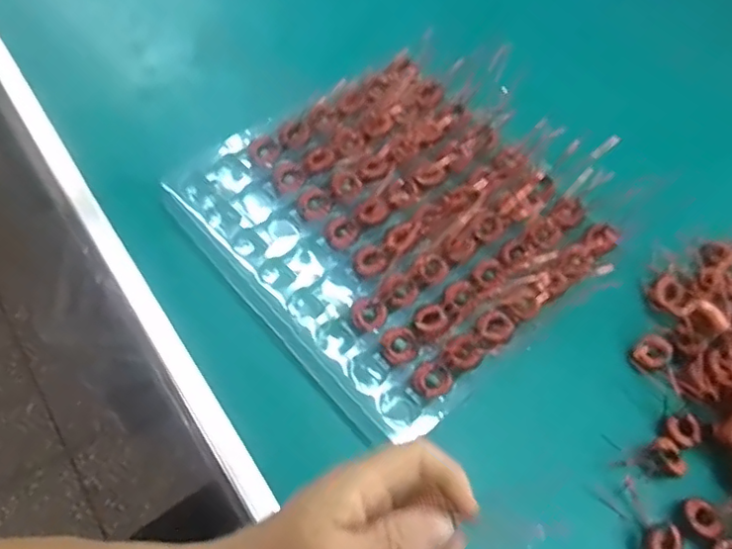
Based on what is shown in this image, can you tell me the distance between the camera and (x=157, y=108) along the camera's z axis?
539mm

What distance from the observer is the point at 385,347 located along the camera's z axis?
43.6cm

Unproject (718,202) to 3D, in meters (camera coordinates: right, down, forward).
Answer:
(0.425, -0.083, 0.789)

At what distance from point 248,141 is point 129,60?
0.519ft

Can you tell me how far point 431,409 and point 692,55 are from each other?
2.104 ft

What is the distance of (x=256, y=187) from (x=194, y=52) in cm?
18.5

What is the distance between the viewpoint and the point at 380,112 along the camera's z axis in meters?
0.548

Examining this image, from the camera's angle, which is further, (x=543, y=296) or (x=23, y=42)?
(x=23, y=42)

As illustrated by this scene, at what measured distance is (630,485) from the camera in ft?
1.396

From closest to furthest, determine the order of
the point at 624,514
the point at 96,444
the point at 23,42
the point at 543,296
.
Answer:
1. the point at 624,514
2. the point at 543,296
3. the point at 23,42
4. the point at 96,444

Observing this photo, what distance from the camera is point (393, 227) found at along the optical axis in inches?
19.25

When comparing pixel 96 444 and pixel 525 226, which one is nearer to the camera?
pixel 525 226

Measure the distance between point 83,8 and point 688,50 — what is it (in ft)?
2.338

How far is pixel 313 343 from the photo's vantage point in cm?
43.8

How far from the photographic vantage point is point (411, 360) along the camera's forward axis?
1.415 feet

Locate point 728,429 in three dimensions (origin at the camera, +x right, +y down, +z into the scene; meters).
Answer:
(0.251, 0.110, 0.437)

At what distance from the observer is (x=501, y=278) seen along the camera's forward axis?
0.483 metres

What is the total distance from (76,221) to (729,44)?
30.93 inches

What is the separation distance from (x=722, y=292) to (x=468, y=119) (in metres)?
0.247

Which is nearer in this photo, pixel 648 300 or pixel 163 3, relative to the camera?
pixel 648 300

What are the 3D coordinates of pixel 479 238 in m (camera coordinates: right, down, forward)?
(0.090, -0.027, 0.503)

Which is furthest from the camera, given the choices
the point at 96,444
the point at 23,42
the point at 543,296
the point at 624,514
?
the point at 96,444

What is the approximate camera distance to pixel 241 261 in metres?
0.458
